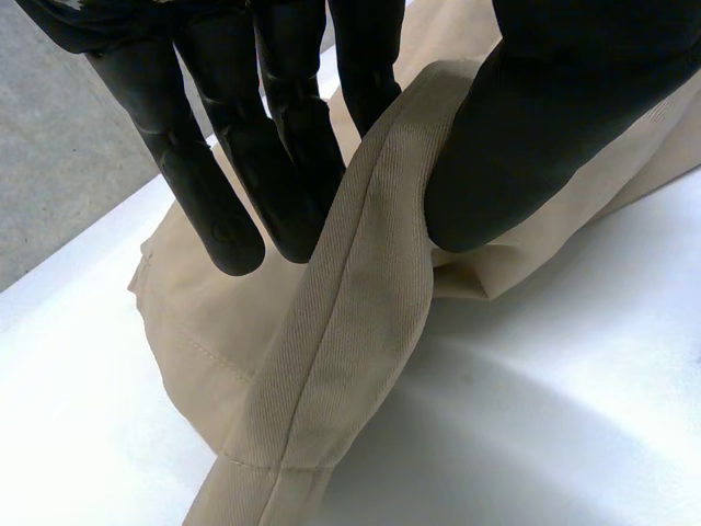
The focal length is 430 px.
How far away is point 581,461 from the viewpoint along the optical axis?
0.18 m

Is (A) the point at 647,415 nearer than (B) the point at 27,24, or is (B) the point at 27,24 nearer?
(A) the point at 647,415

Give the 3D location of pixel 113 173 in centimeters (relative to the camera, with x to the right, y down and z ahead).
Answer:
(-33.7, -13.1, 60.3)

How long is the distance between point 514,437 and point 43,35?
662 millimetres

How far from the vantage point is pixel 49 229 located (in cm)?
57.2

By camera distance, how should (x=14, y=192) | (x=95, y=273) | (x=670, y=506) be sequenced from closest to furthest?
(x=670, y=506)
(x=95, y=273)
(x=14, y=192)

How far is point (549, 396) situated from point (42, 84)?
64.9cm

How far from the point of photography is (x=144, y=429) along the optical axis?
278mm

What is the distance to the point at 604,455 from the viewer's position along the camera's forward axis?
18.3 cm

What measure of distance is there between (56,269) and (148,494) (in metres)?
0.39

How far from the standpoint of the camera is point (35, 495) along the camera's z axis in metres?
0.27

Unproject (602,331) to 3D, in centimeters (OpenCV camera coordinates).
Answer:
(12.9, 3.3, 21.9)

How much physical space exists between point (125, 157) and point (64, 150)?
2.90 inches

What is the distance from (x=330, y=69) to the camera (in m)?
0.63

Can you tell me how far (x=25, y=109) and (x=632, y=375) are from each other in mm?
674

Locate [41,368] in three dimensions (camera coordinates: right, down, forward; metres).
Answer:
(-0.261, 0.086, 0.359)

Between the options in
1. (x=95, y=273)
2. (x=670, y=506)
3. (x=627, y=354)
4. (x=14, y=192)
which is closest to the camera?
(x=670, y=506)

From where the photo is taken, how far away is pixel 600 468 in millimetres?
180

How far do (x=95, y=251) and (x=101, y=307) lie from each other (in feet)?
0.47

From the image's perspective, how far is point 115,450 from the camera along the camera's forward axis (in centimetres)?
27.2

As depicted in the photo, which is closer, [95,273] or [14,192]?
[95,273]

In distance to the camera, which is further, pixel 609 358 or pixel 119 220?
pixel 119 220

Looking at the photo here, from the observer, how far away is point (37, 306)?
0.45 meters
